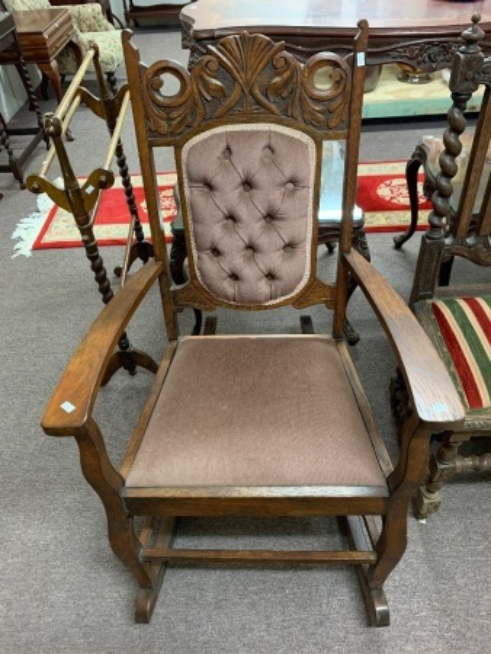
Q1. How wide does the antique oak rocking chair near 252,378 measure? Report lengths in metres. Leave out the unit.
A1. 0.701

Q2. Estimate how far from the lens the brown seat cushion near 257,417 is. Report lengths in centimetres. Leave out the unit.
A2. 157.5

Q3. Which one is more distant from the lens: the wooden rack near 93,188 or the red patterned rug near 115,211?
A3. red patterned rug

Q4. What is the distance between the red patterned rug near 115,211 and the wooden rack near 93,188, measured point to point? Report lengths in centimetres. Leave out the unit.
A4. 128.8

